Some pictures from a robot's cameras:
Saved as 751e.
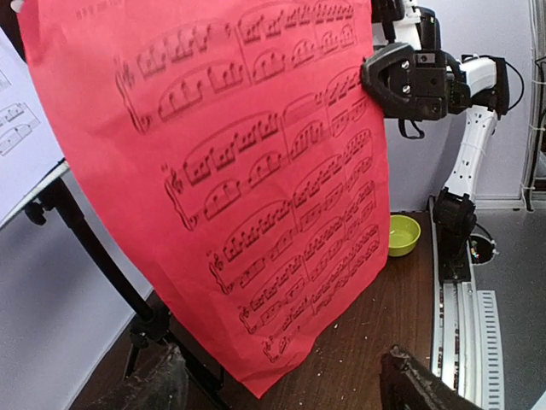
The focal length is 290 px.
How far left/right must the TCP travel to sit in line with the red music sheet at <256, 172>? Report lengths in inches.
left by 0.5
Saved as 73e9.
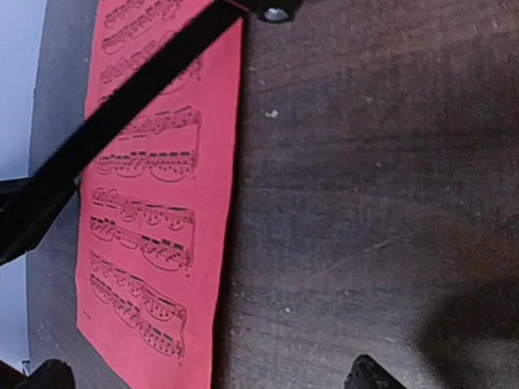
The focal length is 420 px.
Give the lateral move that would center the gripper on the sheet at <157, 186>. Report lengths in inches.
left by 1.0
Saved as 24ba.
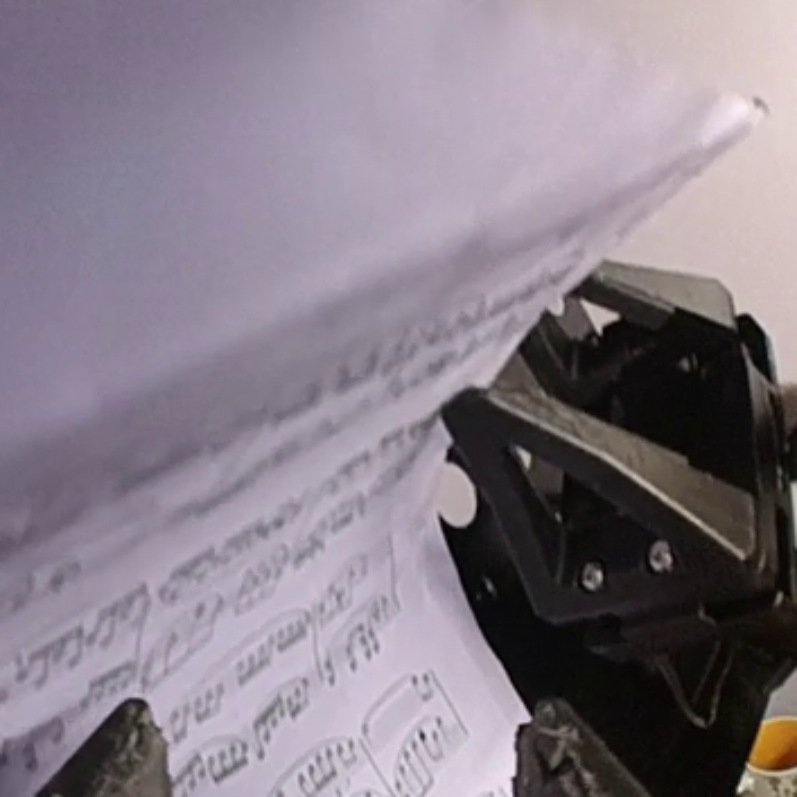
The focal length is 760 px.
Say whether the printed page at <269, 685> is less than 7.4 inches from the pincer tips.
Yep
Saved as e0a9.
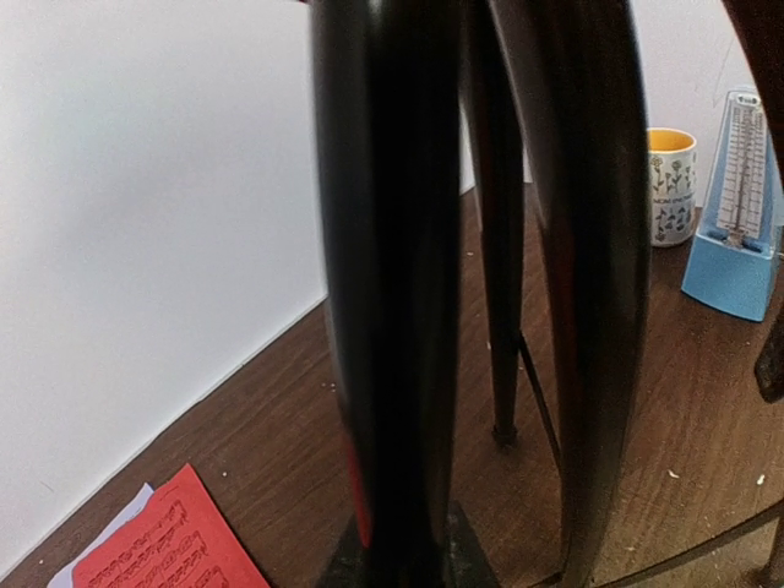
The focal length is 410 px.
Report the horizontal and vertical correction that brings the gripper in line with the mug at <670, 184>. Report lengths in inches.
right by 10.9, up by 2.2
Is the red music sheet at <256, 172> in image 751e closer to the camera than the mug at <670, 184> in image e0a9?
Yep
